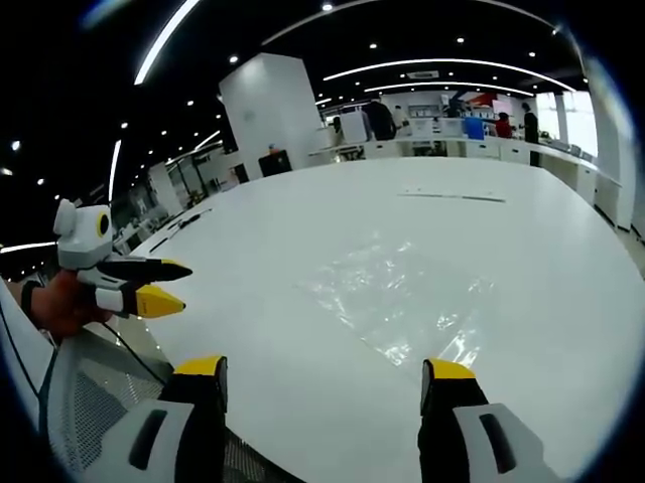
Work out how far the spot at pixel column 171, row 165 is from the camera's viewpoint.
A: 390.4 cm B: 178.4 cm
A
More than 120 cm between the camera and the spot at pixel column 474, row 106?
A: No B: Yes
B
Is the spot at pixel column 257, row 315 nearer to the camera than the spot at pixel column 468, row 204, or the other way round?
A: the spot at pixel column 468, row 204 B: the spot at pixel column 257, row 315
B
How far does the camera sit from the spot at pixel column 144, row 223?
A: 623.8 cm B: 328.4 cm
B
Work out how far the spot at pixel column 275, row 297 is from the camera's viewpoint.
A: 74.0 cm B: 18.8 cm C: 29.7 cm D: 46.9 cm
C
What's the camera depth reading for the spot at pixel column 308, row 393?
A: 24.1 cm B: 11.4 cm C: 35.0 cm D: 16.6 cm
D
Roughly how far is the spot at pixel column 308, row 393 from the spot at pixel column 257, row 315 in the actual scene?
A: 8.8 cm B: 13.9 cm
B
